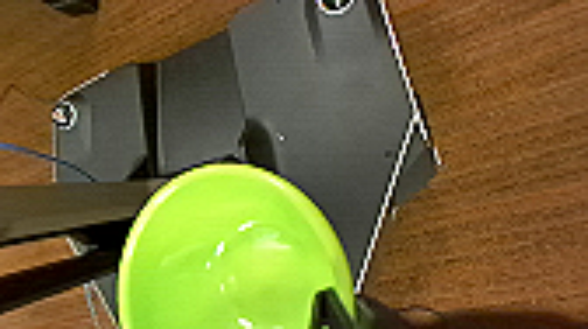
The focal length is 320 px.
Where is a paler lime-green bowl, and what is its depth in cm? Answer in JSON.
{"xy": [232, 253], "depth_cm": 17.3}
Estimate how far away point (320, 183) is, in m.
0.418
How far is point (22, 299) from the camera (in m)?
0.243
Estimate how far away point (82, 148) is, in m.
0.589
